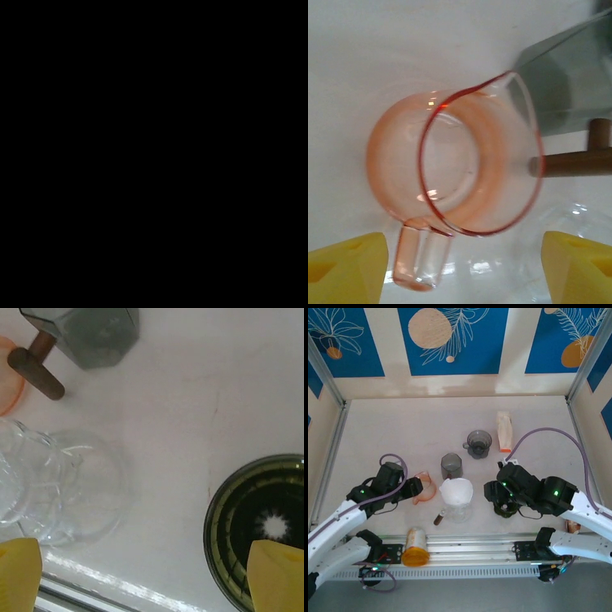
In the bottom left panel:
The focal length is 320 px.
Input: Could you tell me how far to the left or right the dark green ribbed cup at <301, 530> is from the fingers?
(A) 12.5 centimetres to the right
(B) 12.5 centimetres to the left
Output: (A)
Input: how far till the fingertips are even with the dark green ribbed cup at <301, 530>
(A) 8.7 centimetres
(B) 12.5 centimetres
(C) 4.2 centimetres
(D) 6.0 centimetres
Output: (B)
